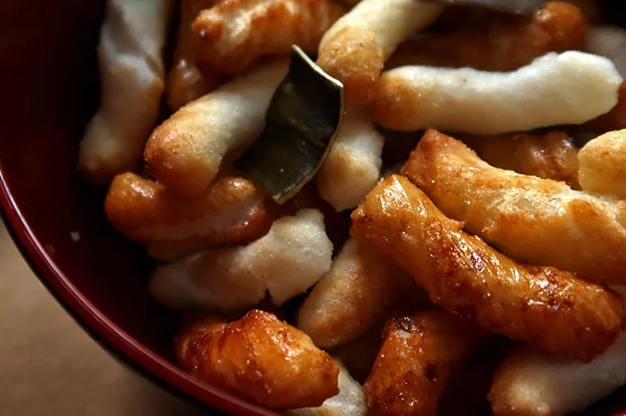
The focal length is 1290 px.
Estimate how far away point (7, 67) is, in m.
0.184
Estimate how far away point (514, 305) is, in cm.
16.5
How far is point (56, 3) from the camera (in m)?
0.193
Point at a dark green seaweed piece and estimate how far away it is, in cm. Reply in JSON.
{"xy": [295, 130], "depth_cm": 18.1}
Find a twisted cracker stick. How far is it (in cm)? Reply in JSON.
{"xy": [487, 277], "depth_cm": 16.6}
